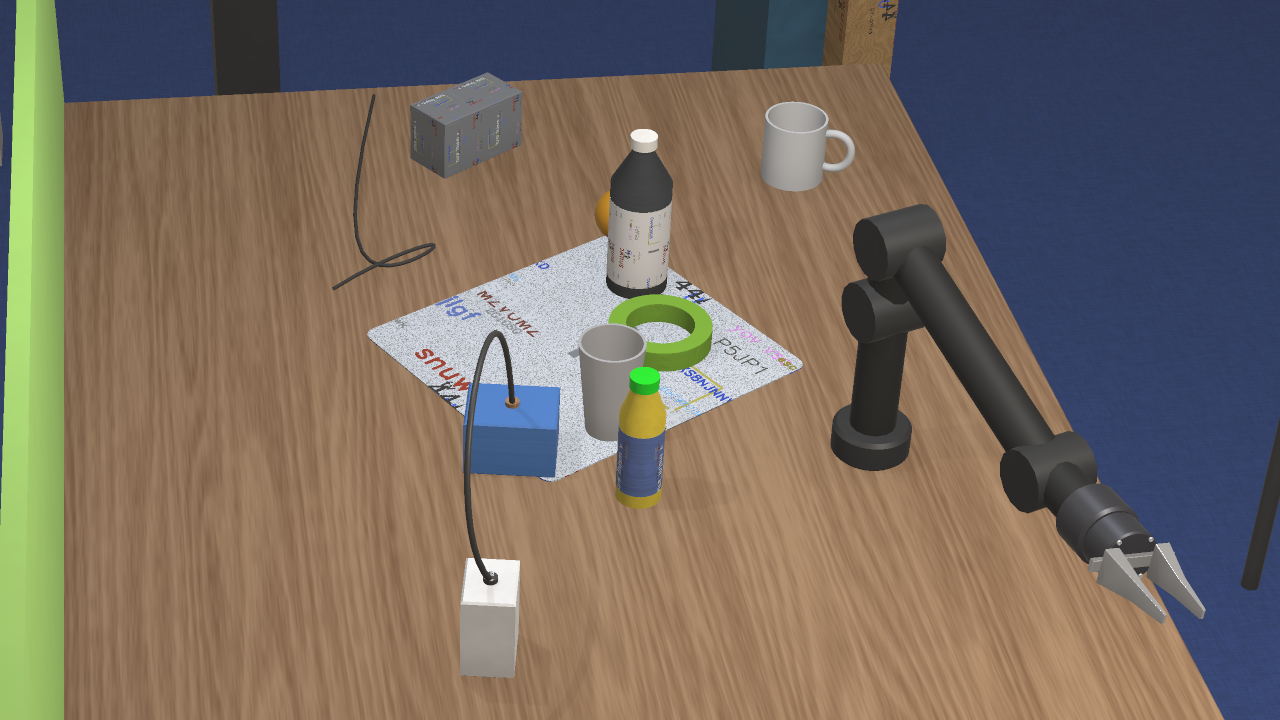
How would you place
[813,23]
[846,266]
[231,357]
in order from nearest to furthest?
[231,357]
[846,266]
[813,23]

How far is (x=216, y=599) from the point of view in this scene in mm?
2468

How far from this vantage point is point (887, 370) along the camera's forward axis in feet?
8.605

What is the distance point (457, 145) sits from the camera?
3.101m

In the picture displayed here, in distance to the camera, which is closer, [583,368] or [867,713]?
[867,713]

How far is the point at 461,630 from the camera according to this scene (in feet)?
7.742

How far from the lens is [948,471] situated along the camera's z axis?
8.808 ft

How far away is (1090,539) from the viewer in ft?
7.740

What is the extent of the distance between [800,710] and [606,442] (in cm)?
43.6

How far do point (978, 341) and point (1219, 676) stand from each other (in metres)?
1.538

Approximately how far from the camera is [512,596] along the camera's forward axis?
2.351 metres

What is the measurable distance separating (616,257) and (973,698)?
73.5 centimetres

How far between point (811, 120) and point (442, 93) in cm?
44.9

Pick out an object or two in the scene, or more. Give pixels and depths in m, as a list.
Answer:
- mug (799,146): 3.090 m

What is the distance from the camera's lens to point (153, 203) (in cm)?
303.8

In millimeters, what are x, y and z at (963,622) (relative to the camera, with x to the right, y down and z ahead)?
(312, 253, 2490)

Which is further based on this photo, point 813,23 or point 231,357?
point 813,23

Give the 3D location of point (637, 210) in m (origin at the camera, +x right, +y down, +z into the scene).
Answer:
(-0.003, -0.165, 2.848)
